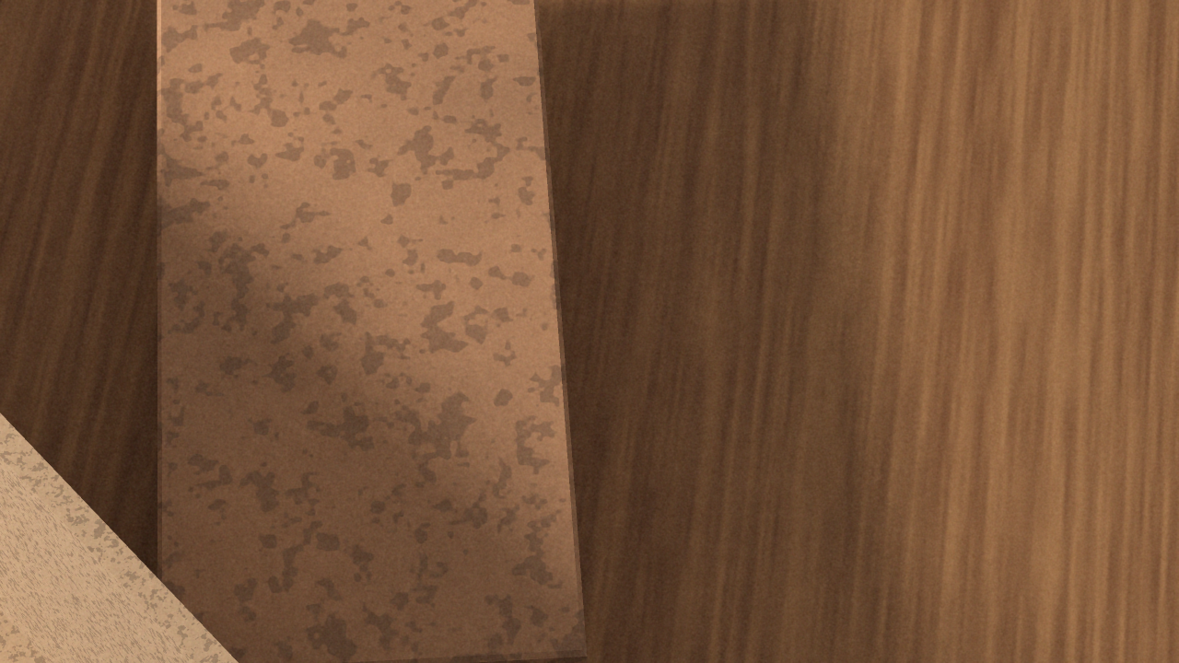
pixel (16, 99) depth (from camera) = 620mm.
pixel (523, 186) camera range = 575mm.
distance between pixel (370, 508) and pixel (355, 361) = 28mm.
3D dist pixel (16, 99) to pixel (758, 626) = 170mm.
